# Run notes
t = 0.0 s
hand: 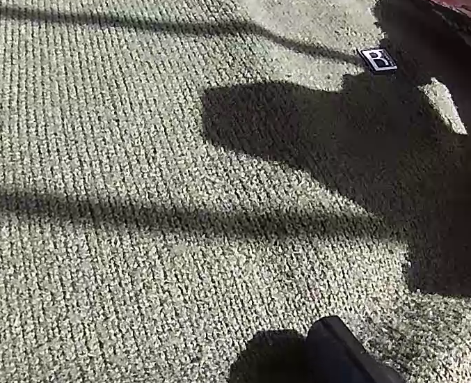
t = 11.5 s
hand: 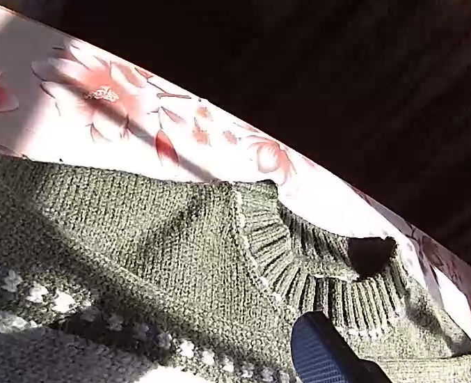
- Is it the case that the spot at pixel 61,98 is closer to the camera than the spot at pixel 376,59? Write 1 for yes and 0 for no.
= 1
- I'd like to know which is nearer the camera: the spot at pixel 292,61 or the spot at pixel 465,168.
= spot at pixel 465,168
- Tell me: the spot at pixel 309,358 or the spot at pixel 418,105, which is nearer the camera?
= spot at pixel 309,358
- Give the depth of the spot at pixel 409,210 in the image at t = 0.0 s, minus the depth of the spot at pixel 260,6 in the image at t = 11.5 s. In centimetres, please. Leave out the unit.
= -127.6
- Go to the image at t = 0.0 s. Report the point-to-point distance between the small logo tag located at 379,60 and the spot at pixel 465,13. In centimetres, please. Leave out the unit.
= 23.2
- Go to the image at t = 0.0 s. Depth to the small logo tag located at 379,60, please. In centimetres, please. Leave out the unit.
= 21.0
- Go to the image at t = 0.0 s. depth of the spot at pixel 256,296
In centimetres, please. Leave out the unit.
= 12.2
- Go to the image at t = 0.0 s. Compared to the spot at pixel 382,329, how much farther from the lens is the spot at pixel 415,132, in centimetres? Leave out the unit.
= 6.2
